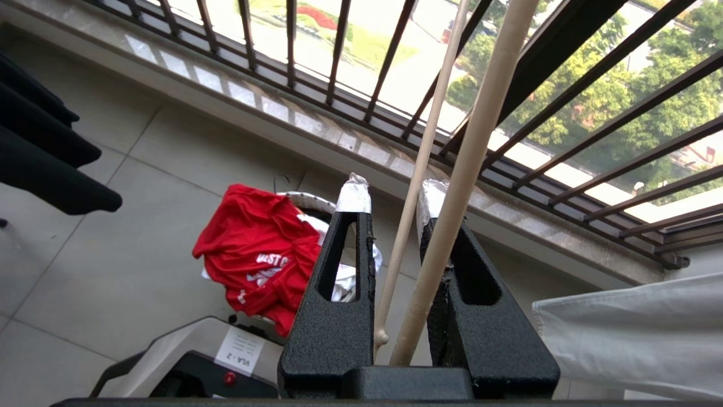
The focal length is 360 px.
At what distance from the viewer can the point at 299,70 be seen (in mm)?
1124

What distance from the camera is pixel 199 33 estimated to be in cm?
113.8

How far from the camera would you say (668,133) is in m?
0.802

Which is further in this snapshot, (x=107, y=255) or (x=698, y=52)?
(x=107, y=255)

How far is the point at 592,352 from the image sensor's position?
686 millimetres

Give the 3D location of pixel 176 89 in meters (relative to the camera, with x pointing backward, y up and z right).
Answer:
(-1.274, 0.397, -0.654)

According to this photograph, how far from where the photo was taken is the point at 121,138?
1.347 meters

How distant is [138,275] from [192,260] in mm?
176

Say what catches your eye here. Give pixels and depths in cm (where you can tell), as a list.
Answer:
- red shirt [256,255]: 92.8 cm
- hanger [468,147]

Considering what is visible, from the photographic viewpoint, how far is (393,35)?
819 mm

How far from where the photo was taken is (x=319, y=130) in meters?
1.178

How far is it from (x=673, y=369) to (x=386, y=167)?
831 mm

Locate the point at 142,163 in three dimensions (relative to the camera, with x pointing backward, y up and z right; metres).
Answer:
(-1.334, 0.146, -0.809)

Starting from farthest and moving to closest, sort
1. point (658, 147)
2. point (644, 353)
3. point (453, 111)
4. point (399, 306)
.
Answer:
point (399, 306) > point (453, 111) > point (658, 147) > point (644, 353)

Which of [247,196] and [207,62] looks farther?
[207,62]

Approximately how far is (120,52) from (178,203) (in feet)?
1.691

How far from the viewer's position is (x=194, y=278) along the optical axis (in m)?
1.253

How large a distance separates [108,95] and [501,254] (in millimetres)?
1633
